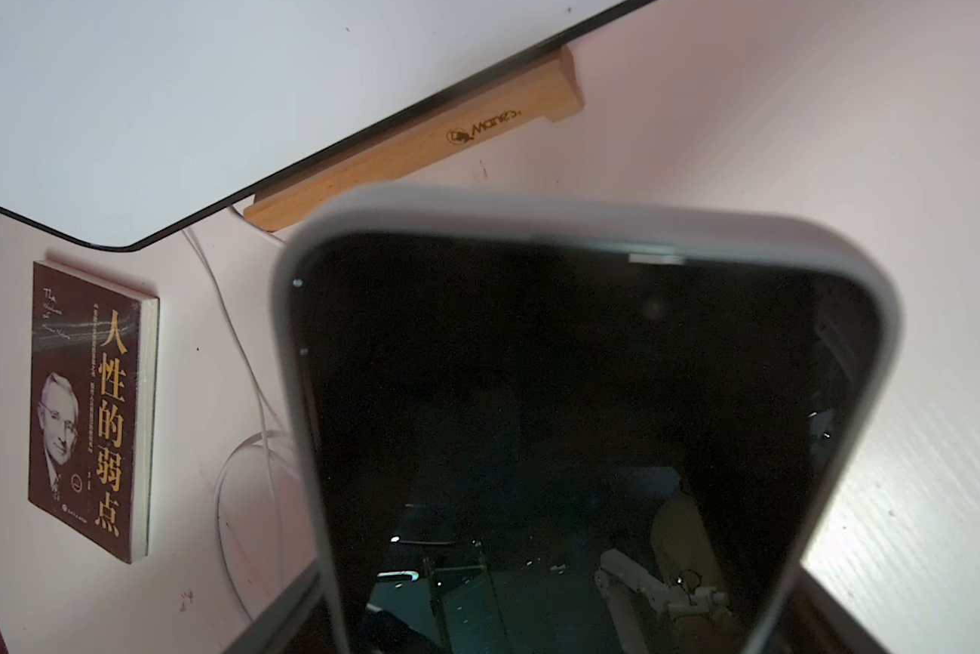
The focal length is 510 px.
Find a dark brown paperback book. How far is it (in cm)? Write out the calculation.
Location: (96, 324)
Opposite edges: (88, 539), (96, 277)
Size in the image = sqrt((96 - 88)**2 + (539 - 277)**2) = 262 px
Real size ~ 21.4 cm
Depth = focal length * real size / size in the image = 510 * 21.4 / 262 = 41.7 cm
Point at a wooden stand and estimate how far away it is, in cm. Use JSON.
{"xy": [539, 91], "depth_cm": 21.4}
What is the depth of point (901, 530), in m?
0.227
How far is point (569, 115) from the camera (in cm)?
26.5
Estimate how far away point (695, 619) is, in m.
0.075
